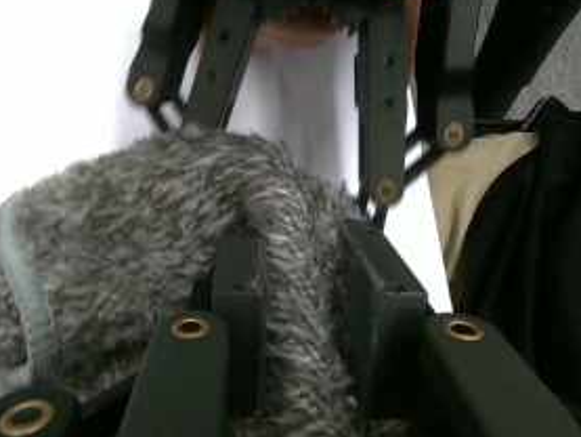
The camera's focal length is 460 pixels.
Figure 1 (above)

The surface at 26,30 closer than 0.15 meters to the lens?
no
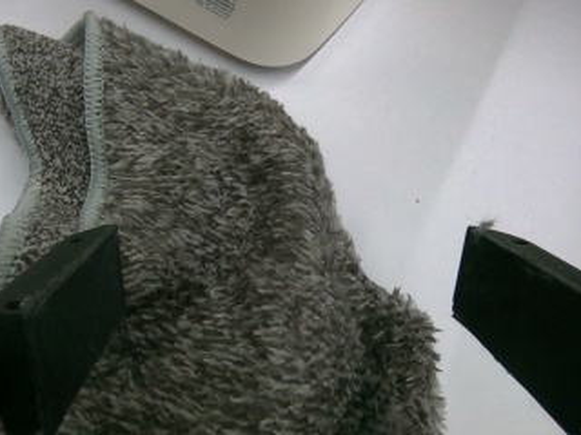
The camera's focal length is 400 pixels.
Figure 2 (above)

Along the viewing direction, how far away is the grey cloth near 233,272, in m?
0.12 meters
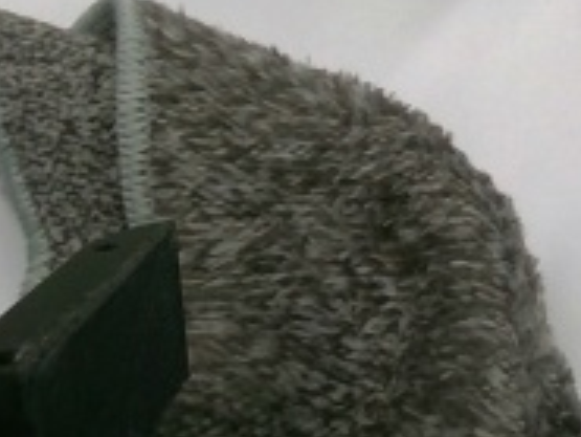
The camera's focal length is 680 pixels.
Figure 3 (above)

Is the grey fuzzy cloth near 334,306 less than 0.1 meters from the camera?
no
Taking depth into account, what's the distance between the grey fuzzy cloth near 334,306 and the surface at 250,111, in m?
0.04 meters
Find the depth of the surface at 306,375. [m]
0.13 meters
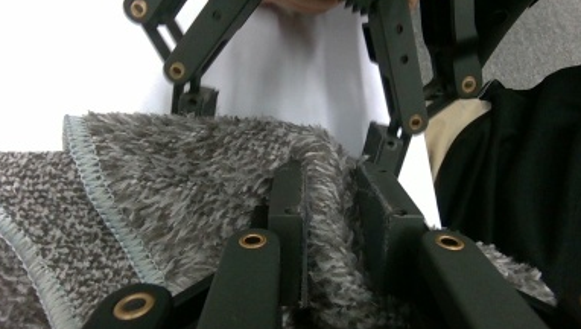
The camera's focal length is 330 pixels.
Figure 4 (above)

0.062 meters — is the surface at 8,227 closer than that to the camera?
no
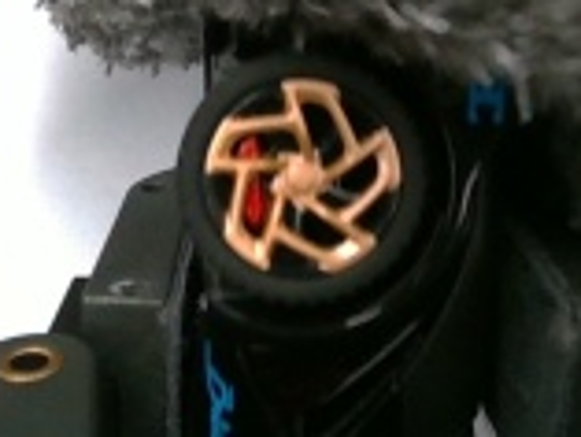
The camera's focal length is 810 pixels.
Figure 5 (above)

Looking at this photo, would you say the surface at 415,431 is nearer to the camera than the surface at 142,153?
yes
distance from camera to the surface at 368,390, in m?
0.08 meters
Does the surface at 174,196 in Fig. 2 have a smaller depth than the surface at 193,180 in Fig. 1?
no
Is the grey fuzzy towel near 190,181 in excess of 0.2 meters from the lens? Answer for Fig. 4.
no
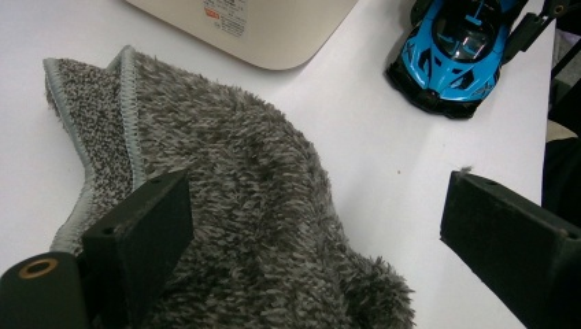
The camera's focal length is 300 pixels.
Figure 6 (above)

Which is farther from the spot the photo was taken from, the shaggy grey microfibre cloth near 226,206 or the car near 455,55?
the car
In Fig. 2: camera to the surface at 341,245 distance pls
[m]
0.13 meters
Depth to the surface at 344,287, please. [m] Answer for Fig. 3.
0.13 meters
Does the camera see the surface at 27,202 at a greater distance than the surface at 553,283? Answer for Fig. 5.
yes
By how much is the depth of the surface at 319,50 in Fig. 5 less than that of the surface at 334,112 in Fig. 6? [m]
0.12 meters
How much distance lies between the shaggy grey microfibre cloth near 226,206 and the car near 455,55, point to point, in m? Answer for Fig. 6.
0.18 meters
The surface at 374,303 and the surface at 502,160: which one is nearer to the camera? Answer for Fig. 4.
the surface at 374,303
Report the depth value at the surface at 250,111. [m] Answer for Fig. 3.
0.14 meters
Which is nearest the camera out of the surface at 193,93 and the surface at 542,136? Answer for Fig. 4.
the surface at 193,93
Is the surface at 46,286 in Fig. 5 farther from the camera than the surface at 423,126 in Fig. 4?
yes
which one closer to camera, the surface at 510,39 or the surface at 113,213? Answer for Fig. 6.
the surface at 113,213
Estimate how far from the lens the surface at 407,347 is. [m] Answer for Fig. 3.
0.13 meters
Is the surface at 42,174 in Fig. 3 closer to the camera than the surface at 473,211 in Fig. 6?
no
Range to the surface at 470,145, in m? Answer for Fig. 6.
0.20 meters
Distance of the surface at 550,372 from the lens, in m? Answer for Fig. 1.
0.25 meters
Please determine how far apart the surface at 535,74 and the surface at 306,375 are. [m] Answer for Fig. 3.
0.13 meters
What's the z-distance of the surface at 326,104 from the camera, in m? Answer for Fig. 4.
0.17 meters
